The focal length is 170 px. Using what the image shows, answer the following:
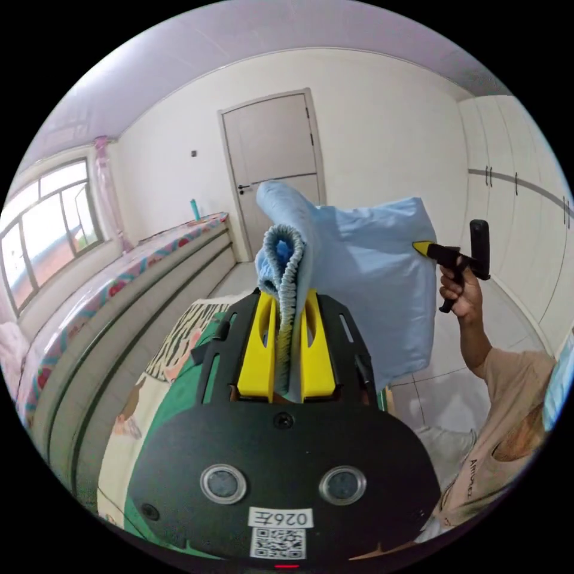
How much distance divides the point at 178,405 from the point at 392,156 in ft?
9.168

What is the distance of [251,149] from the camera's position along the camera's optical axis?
1.636 meters

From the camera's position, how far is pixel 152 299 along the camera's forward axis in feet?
3.639

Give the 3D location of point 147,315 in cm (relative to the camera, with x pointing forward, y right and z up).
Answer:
(105.7, -113.1, -18.5)

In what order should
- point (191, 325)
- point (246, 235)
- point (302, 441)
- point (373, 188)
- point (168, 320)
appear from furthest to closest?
point (246, 235), point (373, 188), point (168, 320), point (191, 325), point (302, 441)

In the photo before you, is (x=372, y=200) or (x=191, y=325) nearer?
(x=191, y=325)

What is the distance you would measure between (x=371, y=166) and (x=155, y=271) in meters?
2.522

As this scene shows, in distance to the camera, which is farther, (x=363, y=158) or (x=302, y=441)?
(x=363, y=158)

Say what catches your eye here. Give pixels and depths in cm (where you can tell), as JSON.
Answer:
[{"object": "patterned bench", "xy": [119, 281]}, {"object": "light blue pants", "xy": [371, 287]}, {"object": "door", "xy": [275, 155], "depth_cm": 166.9}]

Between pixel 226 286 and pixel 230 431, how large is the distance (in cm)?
216.9

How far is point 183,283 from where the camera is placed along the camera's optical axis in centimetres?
147.8

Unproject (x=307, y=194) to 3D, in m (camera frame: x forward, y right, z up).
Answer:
(1.905, 0.218, 1.230)

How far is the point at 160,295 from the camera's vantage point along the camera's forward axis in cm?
119.7

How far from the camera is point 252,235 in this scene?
2.322 m

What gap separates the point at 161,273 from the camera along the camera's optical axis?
1.211m

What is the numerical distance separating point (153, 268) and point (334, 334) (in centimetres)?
157.5

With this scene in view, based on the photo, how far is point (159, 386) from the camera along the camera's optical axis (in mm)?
514

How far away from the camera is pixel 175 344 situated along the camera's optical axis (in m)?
0.715
